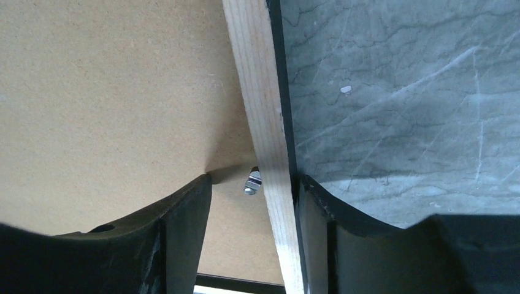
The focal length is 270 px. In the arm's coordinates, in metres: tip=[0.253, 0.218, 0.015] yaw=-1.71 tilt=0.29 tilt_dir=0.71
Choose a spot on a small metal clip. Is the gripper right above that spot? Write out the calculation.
Small metal clip: pixel (253, 183)
Going straight down, the gripper lands at: (254, 179)
Gap right in the image ~ 0.000 m
Gap up in the image ~ -0.001 m
Image right, in the arm's axes = (cos(yaw), sin(yaw)) = (cos(-1.71), sin(-1.71)) = (-0.139, -0.990)
Image up, in the arm's axes = (-sin(yaw), cos(yaw)) = (0.990, -0.139)
Move = gap right * image right + gap up * image up = 0.000 * (-0.139, -0.990) + (-0.001) * (0.990, -0.139) = (-0.001, 0.000) m
New position = tip + move = (0.253, 0.218) + (-0.001, 0.000) = (0.252, 0.218) m
Length of the move = sqrt((-0.001)**2 + 0.000**2) = 0.001 m
Lined up (within 0.02 m)? 0.001 < 0.02, so yes
